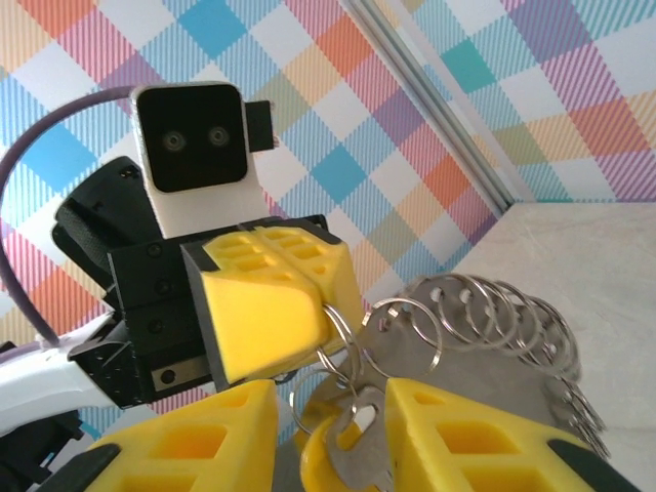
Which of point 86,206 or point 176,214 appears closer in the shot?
point 176,214

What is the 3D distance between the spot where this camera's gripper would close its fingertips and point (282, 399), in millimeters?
776

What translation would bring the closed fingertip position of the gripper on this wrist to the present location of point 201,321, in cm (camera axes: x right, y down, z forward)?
(-4.3, -1.0, 4.6)

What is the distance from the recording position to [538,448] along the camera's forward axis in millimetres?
61

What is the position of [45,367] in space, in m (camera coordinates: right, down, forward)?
(-0.210, 0.091, 0.302)

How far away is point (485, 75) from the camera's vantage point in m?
0.688

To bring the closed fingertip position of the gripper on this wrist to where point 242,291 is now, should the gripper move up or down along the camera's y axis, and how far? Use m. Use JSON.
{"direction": "up", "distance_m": 0.023}

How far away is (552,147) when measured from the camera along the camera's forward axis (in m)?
0.687

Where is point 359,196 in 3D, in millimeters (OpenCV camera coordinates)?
(73, -104, 818)

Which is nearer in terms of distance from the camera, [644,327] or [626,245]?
[644,327]

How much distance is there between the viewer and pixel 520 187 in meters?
0.836

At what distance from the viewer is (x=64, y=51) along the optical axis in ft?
2.136

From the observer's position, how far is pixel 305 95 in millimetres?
768

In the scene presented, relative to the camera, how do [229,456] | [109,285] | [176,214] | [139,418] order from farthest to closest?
[139,418]
[109,285]
[176,214]
[229,456]

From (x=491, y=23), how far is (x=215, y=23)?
0.462m

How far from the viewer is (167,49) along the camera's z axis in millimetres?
693

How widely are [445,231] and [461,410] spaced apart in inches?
33.45

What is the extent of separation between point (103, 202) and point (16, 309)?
606mm

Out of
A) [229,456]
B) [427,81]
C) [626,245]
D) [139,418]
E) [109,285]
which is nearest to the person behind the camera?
[229,456]

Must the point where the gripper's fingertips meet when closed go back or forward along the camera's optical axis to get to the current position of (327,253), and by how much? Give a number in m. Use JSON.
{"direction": "forward", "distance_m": 0.043}

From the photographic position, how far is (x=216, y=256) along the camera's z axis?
13.6 centimetres

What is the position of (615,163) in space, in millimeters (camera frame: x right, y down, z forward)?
(450, -129, 614)

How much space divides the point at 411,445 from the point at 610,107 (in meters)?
0.661

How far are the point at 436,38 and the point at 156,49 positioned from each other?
491mm

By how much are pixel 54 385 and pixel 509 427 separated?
0.339 m

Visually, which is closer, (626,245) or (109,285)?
(109,285)

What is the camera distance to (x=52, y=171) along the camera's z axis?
663 mm
